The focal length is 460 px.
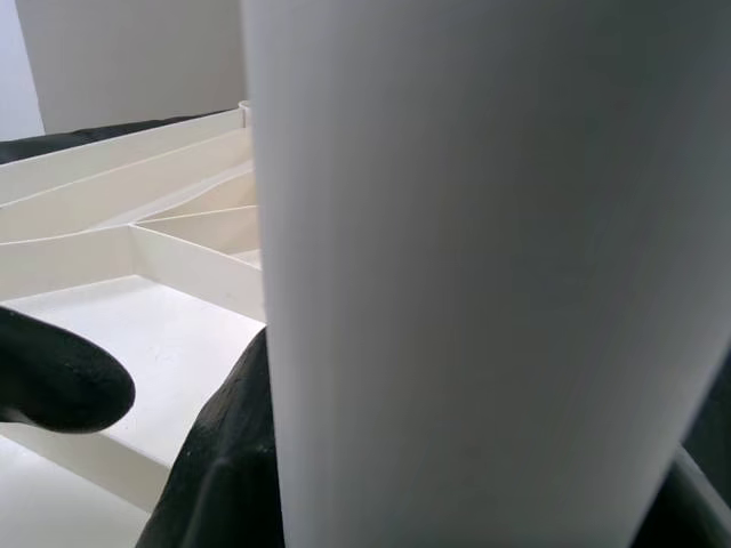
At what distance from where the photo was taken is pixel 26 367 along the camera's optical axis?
0.316 feet

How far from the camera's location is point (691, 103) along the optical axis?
4.5 centimetres

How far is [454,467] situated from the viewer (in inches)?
2.39

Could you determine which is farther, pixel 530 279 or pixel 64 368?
pixel 64 368

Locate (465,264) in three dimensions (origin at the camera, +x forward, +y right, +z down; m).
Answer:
(0.051, 0.011, 0.000)

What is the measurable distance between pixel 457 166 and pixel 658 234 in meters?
0.023

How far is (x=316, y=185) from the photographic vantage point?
0.052 metres

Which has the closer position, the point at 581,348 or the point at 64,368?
the point at 581,348

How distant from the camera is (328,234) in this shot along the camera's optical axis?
53mm

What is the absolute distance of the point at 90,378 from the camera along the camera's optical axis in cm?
10.1

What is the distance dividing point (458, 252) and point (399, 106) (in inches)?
0.65

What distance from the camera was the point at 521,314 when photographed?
52 millimetres

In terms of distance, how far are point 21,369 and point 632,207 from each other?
0.373ft

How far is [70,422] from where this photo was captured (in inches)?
3.90

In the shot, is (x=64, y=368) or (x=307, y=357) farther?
(x=64, y=368)

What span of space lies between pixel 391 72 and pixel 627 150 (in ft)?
0.081

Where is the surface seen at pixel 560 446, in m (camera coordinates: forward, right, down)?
(0.059, 0.025, 0.023)

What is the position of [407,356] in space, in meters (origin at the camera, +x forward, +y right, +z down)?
(0.055, 0.005, 0.011)

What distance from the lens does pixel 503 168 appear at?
4.7 centimetres

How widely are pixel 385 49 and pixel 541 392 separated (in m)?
0.042
